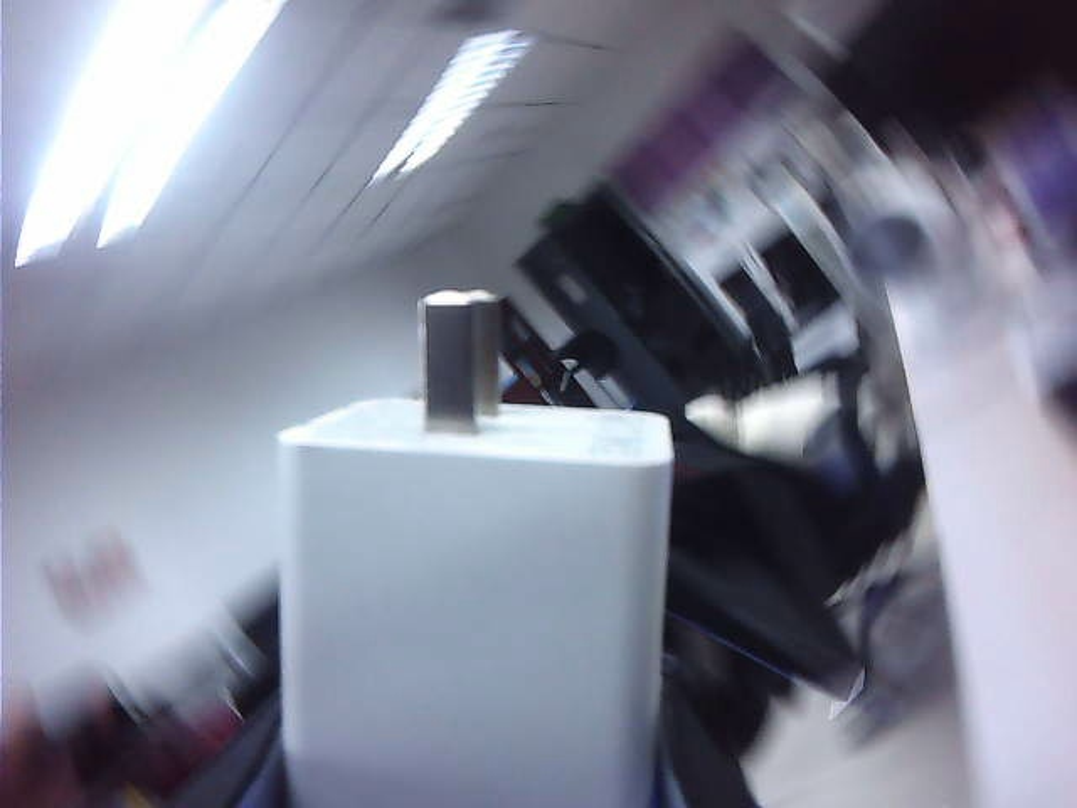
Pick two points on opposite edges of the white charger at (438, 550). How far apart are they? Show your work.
True size ≈ 4.2 cm
Opposite edges: (286, 550), (665, 550)
Size in pixels = 665 − 286 = 379 px
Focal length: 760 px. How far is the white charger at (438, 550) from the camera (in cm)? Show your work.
Distance = focal length × true size / size in pixels = 760 × 4.2 / 379 = 8.4 cm
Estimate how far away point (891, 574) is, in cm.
195.7
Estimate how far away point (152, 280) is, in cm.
340.5
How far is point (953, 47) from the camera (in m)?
1.216
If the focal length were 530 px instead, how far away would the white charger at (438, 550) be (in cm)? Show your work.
Distance = focal length × true size / size in pixels = 530 × 4.2 / 379 = 5.9 cm
